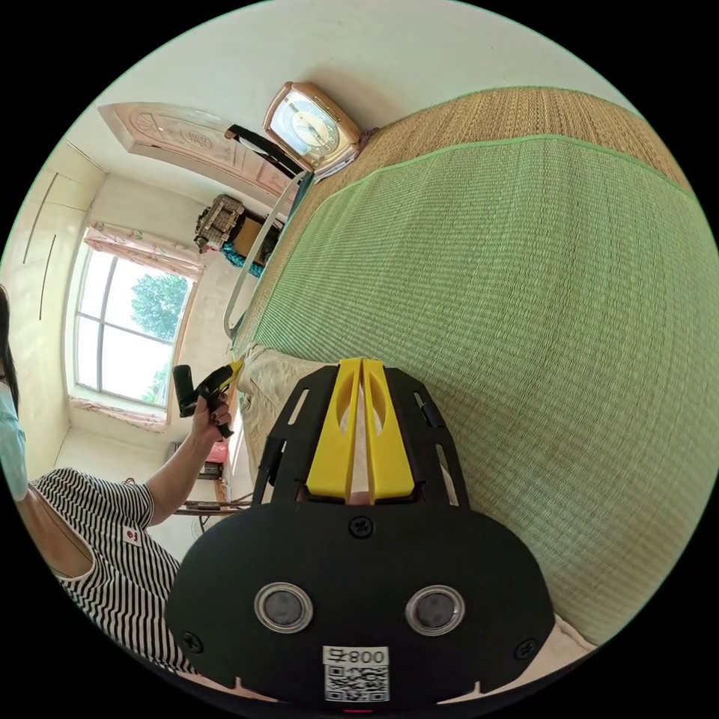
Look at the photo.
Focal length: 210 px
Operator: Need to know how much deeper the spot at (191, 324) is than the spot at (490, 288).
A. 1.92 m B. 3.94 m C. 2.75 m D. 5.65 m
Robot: A.
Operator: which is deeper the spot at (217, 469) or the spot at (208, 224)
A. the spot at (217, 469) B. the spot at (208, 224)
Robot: A.
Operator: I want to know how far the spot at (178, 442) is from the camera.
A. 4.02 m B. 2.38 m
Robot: B.
